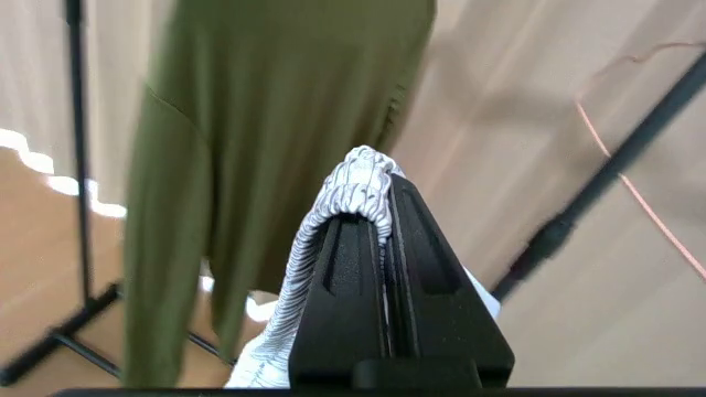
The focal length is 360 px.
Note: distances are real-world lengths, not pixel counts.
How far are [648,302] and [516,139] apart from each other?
442 millimetres

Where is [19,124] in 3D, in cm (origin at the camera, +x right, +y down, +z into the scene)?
(-81.9, -18.4, 85.4)

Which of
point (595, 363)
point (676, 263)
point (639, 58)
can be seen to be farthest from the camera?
point (595, 363)

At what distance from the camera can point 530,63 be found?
526 millimetres

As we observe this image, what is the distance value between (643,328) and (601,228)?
0.919 feet

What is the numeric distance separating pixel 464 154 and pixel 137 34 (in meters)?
0.64

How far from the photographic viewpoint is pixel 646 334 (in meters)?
0.74

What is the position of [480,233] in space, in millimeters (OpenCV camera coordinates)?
(250, 67, 710)

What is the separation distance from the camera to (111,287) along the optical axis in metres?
0.88

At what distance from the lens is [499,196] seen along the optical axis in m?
0.66

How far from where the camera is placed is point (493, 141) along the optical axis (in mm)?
606

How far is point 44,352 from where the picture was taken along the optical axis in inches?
29.59

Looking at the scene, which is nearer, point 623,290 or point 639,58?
point 639,58

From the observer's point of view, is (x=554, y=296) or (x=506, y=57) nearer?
(x=506, y=57)

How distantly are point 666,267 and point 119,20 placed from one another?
1.10 metres

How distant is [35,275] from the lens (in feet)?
2.75

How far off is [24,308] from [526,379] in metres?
1.21

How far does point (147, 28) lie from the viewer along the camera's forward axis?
2.110 ft

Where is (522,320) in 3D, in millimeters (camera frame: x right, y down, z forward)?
(375, 271, 797)

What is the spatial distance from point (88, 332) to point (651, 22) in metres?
1.18

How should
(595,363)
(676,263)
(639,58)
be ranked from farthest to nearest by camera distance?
(595,363)
(676,263)
(639,58)

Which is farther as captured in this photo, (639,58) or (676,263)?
(676,263)

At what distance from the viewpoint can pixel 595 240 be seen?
654mm
